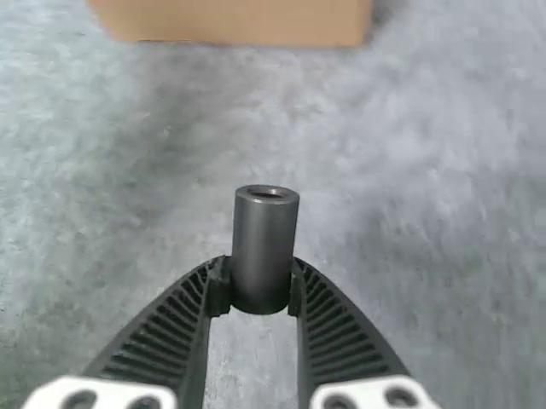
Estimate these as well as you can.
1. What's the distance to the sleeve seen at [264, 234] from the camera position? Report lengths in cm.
11.6
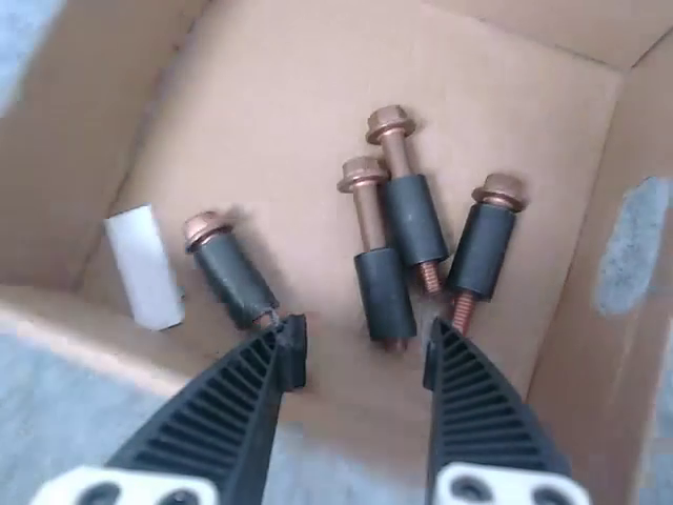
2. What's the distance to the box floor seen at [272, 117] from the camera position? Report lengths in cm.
20.4
